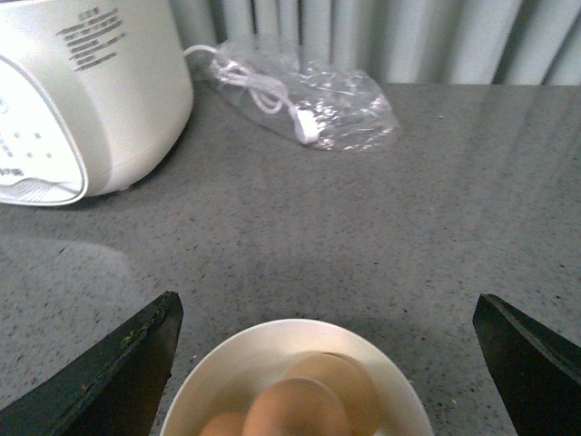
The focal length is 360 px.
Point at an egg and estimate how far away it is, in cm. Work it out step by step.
Pixel: (297, 406)
Endpoints: (251, 406), (343, 406)
Size in pixels = 343 - 251 = 92 px
Real size ≈ 3.5 cm
Depth = focal length × real size / size in pixels = 360 × 3.5 / 92 = 13.7 cm
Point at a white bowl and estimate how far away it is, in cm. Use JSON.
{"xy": [251, 361], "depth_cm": 19.1}
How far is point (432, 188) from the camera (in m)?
0.34
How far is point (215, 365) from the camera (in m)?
0.18
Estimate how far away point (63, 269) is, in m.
0.28
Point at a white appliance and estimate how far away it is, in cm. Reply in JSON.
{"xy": [97, 94], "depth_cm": 26.0}
